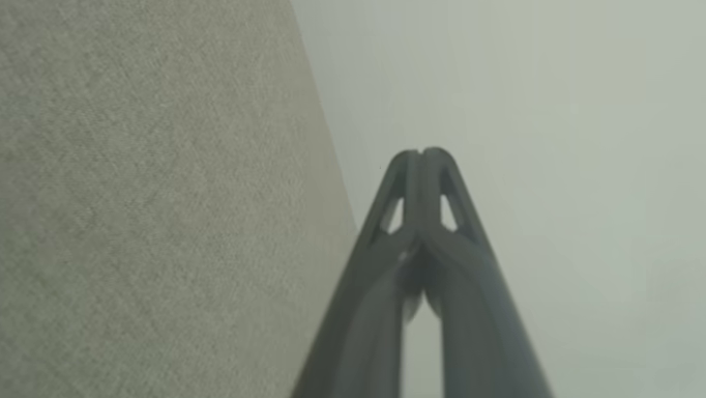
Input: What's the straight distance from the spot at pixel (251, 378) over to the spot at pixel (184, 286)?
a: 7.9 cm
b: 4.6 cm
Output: a
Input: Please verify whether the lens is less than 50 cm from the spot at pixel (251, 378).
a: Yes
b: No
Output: a
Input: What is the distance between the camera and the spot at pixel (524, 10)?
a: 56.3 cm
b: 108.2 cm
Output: a
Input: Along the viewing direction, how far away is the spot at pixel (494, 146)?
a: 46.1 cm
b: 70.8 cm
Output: b
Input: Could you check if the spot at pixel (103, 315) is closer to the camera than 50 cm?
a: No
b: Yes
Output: b
